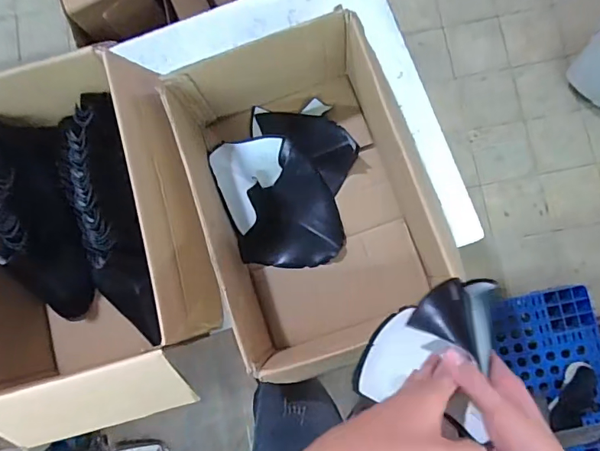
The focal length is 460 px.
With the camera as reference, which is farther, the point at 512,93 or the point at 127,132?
the point at 512,93

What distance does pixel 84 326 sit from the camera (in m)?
0.858

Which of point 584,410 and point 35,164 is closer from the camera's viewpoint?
point 35,164

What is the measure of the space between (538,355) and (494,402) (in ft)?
3.846

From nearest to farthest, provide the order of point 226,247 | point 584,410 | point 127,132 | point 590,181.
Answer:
point 127,132 → point 226,247 → point 584,410 → point 590,181

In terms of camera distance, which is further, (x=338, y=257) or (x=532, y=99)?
(x=532, y=99)

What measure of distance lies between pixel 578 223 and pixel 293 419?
4.343 ft

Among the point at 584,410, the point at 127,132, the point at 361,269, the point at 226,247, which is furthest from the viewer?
the point at 584,410

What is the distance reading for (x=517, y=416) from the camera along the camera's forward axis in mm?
391

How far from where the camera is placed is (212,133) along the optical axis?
2.918ft

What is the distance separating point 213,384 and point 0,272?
2.496ft

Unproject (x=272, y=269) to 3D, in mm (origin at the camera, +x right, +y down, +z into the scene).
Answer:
(-50, 79, 827)

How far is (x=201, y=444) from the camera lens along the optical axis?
1.352 meters

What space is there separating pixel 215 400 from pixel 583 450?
3.653 feet

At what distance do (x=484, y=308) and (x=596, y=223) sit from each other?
133.0 cm

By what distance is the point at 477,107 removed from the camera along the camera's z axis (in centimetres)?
160.3

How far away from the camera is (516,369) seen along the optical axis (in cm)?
139.9

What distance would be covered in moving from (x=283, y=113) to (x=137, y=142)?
29.0cm

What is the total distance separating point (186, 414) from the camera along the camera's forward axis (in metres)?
1.358

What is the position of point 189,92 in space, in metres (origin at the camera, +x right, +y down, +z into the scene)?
(-0.177, -0.215, 0.740)

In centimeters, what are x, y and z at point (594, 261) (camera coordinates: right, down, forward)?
(98.5, 12.0, 151.0)

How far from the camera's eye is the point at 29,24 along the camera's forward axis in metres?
1.865

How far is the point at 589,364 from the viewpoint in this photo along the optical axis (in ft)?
4.455
